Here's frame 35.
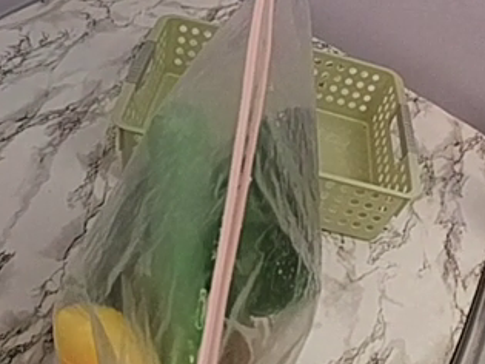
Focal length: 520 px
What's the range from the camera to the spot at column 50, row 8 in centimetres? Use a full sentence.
The camera sees the spot at column 50, row 8 at a depth of 69.8 cm.
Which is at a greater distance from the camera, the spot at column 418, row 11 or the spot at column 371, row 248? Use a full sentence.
Between the spot at column 418, row 11 and the spot at column 371, row 248, the one lying at greater depth is the spot at column 418, row 11.
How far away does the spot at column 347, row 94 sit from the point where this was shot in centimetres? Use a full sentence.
The picture puts the spot at column 347, row 94 at a depth of 63.3 cm.
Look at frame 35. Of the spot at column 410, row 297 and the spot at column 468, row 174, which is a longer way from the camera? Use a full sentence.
Of the two, the spot at column 410, row 297 and the spot at column 468, row 174, the farther is the spot at column 468, row 174.
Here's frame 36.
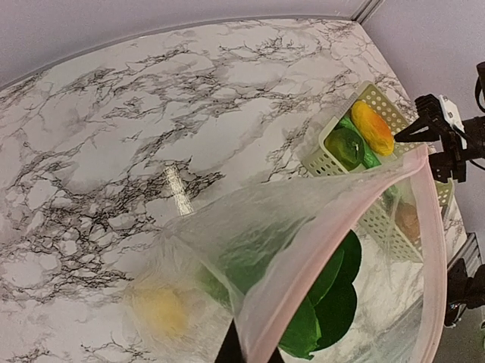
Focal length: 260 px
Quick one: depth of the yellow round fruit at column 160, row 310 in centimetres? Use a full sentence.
The range from the camera to the yellow round fruit at column 160, row 310 is 29.0 cm.
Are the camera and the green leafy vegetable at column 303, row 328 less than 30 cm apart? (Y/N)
Y
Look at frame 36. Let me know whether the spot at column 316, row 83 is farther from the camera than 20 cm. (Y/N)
Y
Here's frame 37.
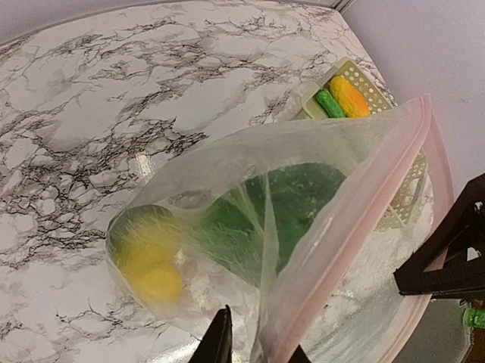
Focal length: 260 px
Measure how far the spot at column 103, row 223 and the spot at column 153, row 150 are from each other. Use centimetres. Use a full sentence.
The direct distance between the spot at column 103, row 223 and the spot at column 153, row 150 works out to 12.3 cm.
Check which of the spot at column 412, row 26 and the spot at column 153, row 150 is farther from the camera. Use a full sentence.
Between the spot at column 412, row 26 and the spot at column 153, row 150, the object deeper in the scene is the spot at column 412, row 26.
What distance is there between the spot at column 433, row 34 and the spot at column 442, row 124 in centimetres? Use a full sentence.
Going straight from the spot at column 433, row 34 to the spot at column 442, row 124 covers 24.6 cm.
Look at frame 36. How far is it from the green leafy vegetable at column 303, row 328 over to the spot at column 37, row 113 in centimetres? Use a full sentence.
Taking depth into account, the green leafy vegetable at column 303, row 328 and the spot at column 37, row 113 are 48.8 cm apart.
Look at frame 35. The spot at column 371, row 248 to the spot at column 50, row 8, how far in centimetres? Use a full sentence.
The Euclidean distance from the spot at column 371, row 248 to the spot at column 50, row 8 measures 55.2 cm.
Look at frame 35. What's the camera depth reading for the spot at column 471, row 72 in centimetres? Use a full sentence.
The picture puts the spot at column 471, row 72 at a depth of 72.0 cm.
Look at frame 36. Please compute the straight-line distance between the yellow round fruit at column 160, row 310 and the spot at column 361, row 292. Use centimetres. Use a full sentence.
The yellow round fruit at column 160, row 310 and the spot at column 361, row 292 are 33.2 cm apart.
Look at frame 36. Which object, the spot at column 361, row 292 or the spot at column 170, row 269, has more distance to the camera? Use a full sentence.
Seen from the camera, of the spot at column 361, row 292 and the spot at column 170, row 269 the further one is the spot at column 361, row 292.
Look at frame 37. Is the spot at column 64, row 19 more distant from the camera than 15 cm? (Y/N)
Y
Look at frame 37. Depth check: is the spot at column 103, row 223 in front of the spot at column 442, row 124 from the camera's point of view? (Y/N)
Y
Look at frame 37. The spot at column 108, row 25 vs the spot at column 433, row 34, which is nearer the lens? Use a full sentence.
Between the spot at column 108, row 25 and the spot at column 433, row 34, the one closer to the camera is the spot at column 108, row 25.
